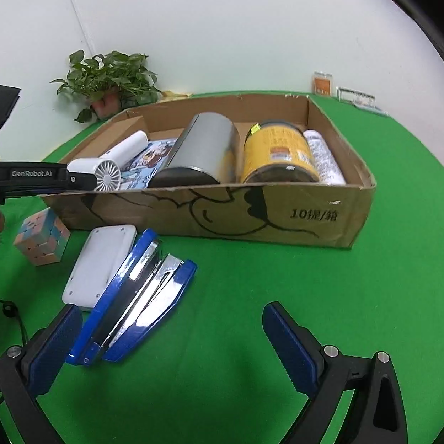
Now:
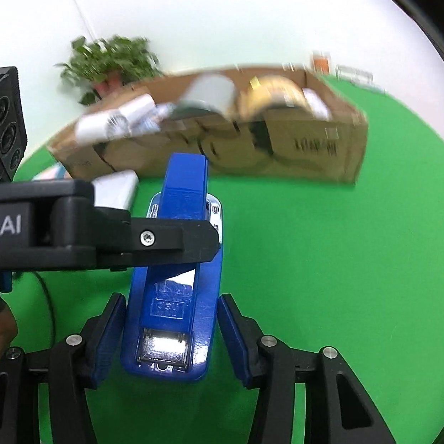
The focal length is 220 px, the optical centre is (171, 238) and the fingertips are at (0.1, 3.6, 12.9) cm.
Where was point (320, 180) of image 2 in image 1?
[315, 246]
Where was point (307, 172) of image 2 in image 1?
[302, 239]
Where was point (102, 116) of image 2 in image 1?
[91, 161]
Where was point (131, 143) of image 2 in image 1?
[118, 199]
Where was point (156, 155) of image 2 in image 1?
[146, 214]
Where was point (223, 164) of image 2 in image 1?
[215, 230]
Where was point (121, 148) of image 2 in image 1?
[109, 204]
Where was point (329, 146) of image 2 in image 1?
[329, 216]
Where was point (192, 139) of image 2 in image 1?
[183, 203]
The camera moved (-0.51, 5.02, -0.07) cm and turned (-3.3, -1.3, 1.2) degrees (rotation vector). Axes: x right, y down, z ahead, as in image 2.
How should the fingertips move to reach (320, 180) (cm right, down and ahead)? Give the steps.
Same point in image 1: (315, 246)
Lens distortion: too large to triangulate
Depth by eye ≈ 17.2 cm
Right of the camera ≈ 14.5 cm
Down from the camera ≈ -5.6 cm
From the fingertips = (right, down, depth) - fingertips = (14.5, -5.6, 17.2) - (0.1, 3.6, 12.9) = (14.4, -9.2, 4.3) cm
Between the fingers? no
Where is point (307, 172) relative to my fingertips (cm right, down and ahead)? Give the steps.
Same point in image 1: (302, 239)
Lens distortion: too large to triangulate
Depth by eye ≈ 17.2 cm
Right of the camera ≈ 12.8 cm
Down from the camera ≈ -6.2 cm
From the fingertips = (right, down, depth) - fingertips = (12.8, -6.2, 17.2) - (0.1, 3.6, 12.9) = (12.7, -9.8, 4.3) cm
Between the fingers? no
